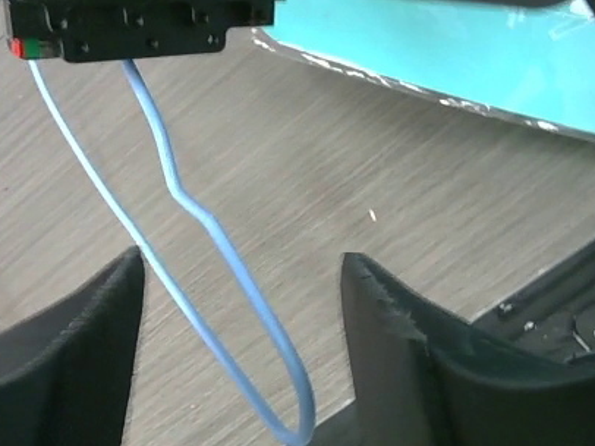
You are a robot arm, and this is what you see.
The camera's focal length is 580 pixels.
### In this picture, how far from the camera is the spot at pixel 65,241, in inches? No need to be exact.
Roughly 20 inches.

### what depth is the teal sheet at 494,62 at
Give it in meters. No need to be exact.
I'd say 0.36 meters.

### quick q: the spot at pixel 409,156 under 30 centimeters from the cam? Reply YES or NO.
NO

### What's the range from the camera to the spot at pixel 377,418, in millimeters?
117 millimeters from the camera.

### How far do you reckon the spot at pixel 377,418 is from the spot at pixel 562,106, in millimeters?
Somewhere around 296 millimeters.

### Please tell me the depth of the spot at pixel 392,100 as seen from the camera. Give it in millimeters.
I'd say 439 millimeters.

